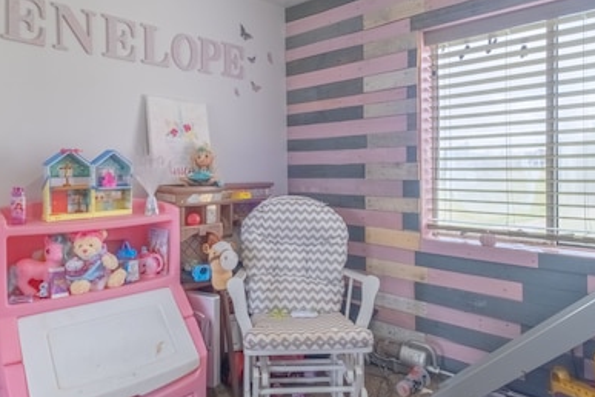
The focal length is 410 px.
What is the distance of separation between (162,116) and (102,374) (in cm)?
143

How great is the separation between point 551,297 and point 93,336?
2.23 meters

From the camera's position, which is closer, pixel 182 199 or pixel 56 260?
pixel 56 260

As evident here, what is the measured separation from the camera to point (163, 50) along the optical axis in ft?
8.03

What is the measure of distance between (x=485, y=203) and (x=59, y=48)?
250cm

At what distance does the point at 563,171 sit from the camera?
223cm

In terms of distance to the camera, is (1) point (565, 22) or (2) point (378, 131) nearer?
(1) point (565, 22)

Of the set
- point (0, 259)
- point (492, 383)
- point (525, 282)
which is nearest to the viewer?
point (0, 259)

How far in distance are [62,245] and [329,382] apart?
1.60 metres

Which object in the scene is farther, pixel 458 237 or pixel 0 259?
pixel 458 237

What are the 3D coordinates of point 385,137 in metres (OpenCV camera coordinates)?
(0.57, -0.41, 2.77)

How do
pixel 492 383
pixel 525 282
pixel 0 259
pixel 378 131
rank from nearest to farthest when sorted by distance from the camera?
1. pixel 0 259
2. pixel 492 383
3. pixel 525 282
4. pixel 378 131

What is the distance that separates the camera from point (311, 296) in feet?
8.27

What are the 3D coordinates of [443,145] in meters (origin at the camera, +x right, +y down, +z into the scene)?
(0.89, -0.34, 2.62)

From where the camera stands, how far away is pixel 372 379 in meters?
2.65

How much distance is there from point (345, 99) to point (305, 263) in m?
1.20

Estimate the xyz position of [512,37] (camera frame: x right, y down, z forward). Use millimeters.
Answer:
(1172, -889, 2325)

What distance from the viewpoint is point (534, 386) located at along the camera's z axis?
233cm

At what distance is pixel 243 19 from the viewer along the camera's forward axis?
9.52 feet

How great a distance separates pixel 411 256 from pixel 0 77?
247 cm

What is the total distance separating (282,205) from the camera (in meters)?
2.60

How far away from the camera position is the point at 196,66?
8.61ft

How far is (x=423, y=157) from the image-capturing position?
2.64 metres
